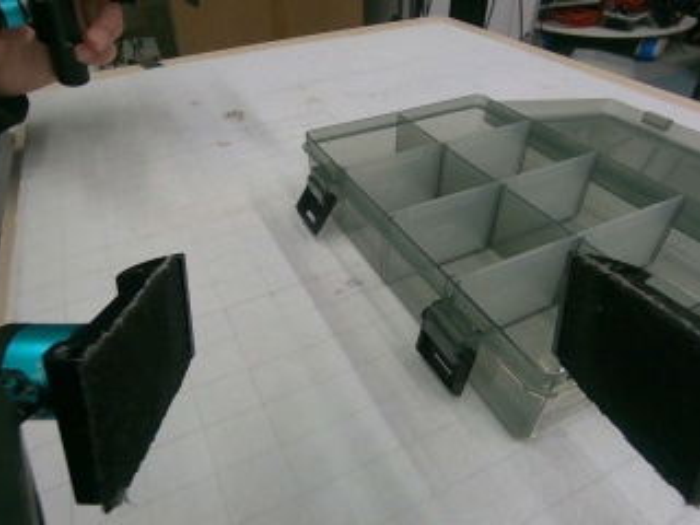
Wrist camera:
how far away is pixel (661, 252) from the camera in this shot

about 247 mm

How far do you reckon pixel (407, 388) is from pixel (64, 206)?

about 253 mm

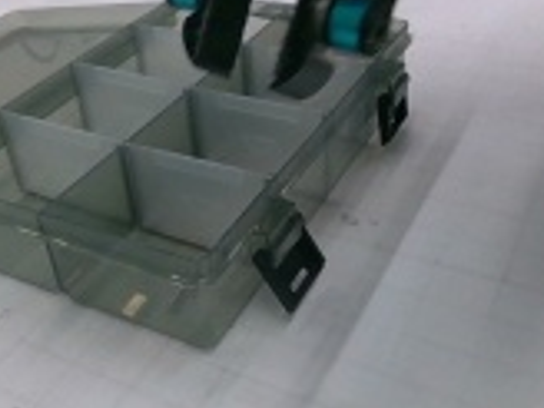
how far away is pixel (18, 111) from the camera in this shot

about 301 mm

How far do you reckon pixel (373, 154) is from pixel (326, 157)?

about 52 mm

